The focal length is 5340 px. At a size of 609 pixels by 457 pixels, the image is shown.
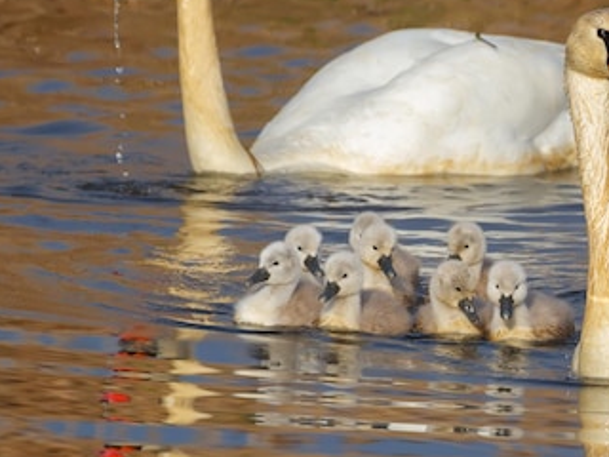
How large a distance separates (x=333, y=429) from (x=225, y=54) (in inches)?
668

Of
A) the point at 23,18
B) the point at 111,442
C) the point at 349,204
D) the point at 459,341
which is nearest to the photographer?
the point at 111,442

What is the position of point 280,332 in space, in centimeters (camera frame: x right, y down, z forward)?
(-9, 40, 2048)

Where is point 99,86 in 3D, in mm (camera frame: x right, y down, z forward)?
(-1201, -833, 31399)

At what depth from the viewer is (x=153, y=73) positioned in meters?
32.4

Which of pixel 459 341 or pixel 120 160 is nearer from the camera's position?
pixel 459 341

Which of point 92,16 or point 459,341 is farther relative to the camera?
point 92,16

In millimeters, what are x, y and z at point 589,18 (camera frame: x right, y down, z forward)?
(948, -700, 17776)

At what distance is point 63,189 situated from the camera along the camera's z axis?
26.1 meters

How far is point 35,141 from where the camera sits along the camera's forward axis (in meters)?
28.5

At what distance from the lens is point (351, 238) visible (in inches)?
849

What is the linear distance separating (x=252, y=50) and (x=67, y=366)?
1548 cm

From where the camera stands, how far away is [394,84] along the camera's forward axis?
27569 mm

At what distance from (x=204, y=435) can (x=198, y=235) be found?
25.1ft

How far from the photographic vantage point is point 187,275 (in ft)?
73.2

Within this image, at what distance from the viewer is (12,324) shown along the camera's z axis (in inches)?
780

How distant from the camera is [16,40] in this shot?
33.8 m

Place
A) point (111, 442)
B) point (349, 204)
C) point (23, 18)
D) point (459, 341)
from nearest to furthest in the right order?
point (111, 442) → point (459, 341) → point (349, 204) → point (23, 18)

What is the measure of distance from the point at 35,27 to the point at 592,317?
16.5m

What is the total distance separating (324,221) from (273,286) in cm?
413

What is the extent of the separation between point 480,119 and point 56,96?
3972 mm

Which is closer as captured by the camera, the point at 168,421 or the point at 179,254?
the point at 168,421

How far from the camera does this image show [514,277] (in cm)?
2007
